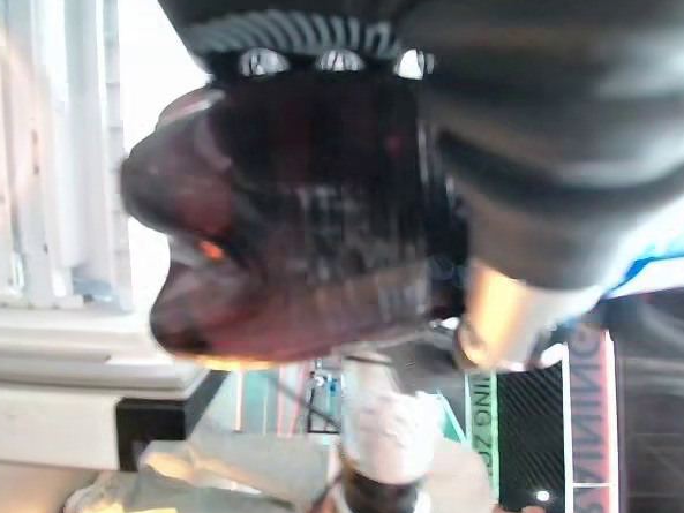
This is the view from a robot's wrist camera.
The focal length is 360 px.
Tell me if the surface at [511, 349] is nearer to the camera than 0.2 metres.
yes
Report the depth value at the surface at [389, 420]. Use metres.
0.220 metres
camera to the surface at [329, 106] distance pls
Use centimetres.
7.8 centimetres
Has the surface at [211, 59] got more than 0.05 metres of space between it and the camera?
yes
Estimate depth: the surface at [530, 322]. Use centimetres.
8.1 centimetres
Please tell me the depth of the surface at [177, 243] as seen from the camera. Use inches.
3.4 inches
